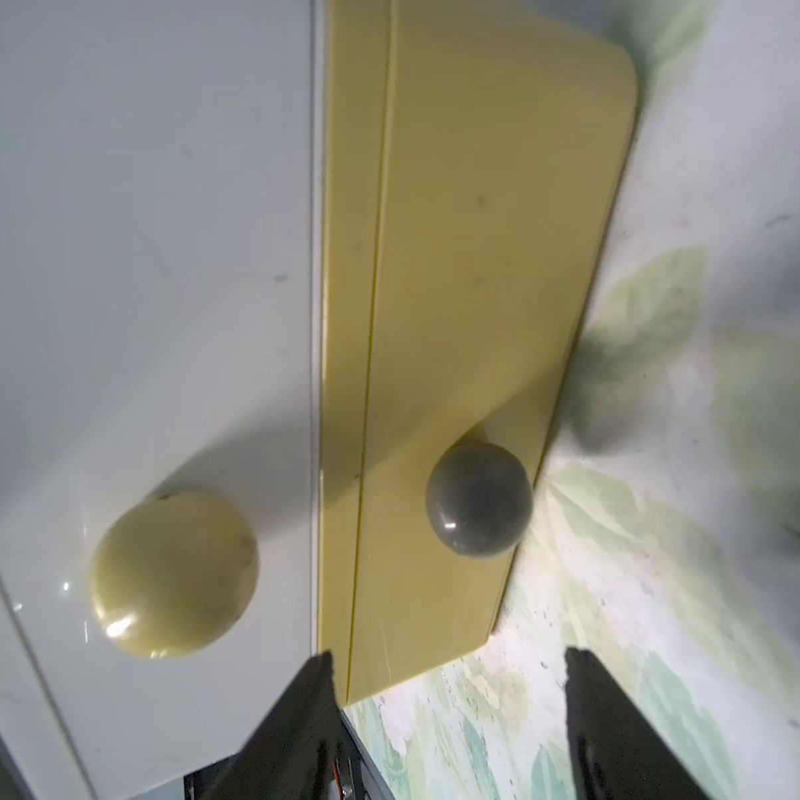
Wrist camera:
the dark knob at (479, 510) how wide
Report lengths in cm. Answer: 2.8 centimeters.
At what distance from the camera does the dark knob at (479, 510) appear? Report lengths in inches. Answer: 4.5 inches.
